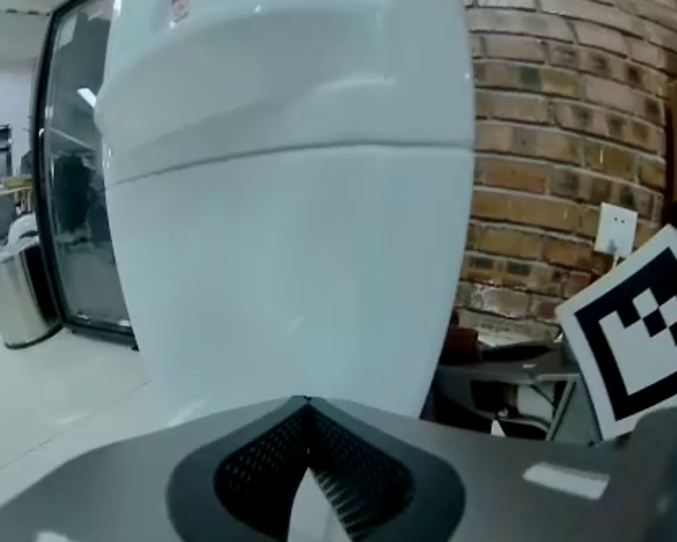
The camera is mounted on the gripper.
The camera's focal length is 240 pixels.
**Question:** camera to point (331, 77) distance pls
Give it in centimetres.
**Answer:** The camera is 8.3cm from point (331, 77).

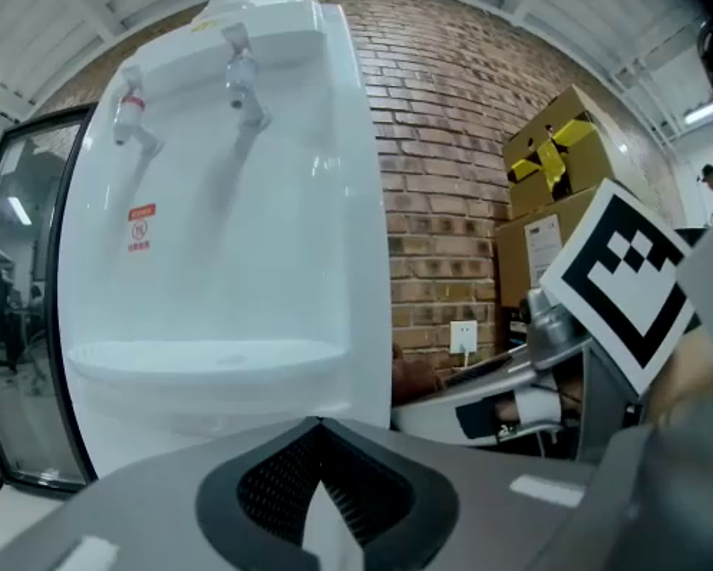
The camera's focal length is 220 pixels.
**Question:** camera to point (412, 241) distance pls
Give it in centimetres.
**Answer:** The camera is 58.4cm from point (412, 241).

